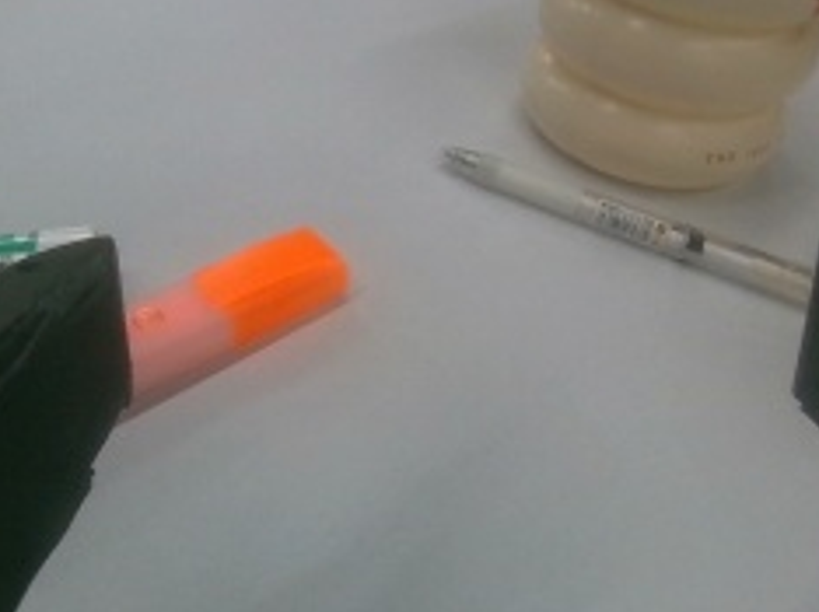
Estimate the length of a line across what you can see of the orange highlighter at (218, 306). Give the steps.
Actual size ≈ 2.6 cm
Opposite edges: (198, 270), (244, 353)
Size in the image = √((244 - 198)² + (353 - 270)²) = 95 px
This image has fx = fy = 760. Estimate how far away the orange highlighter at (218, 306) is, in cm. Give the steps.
Depth = focal length × actual size / size in the image = 760 × 2.6 / 95 = 20.8 cm
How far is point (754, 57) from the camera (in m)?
0.24
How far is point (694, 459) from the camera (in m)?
0.19
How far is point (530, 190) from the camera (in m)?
0.27
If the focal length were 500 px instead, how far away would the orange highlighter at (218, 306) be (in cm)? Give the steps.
Depth = focal length × actual size / size in the image = 500 × 2.6 / 95 = 13.7 cm
